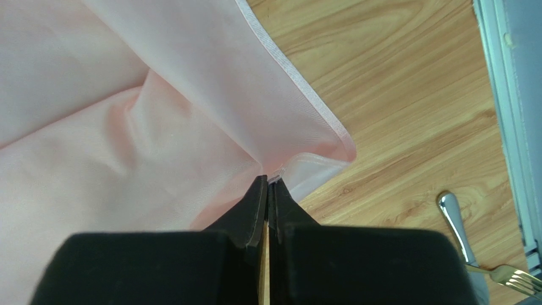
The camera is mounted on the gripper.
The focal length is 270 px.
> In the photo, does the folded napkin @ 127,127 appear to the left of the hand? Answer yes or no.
Yes.
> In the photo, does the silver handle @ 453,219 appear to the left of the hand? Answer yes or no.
No.
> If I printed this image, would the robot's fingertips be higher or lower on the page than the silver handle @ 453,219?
Higher.
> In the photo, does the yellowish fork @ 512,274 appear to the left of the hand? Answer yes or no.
No.
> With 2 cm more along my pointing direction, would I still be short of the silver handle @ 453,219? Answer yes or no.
Yes.
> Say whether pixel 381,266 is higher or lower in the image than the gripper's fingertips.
Lower.
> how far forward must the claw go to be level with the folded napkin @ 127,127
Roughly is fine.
5 cm.
